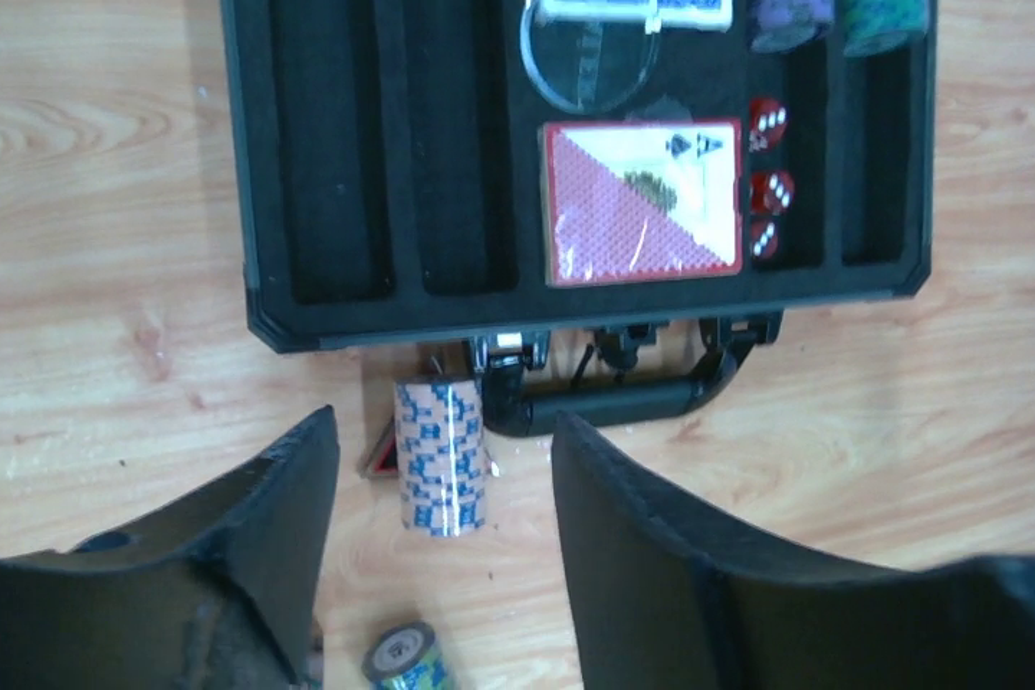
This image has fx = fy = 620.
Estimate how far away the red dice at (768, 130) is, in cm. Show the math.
Physical span ≈ 2.3 cm
Endpoints: (768, 98), (768, 150)
Span in pixels = 150 - 98 = 52 px
Distance from the camera = focal length × physical span / span in pixels = 620 × 2.3 / 52 = 27.4 cm
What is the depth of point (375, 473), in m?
0.30
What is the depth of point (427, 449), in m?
0.27
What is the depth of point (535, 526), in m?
0.33
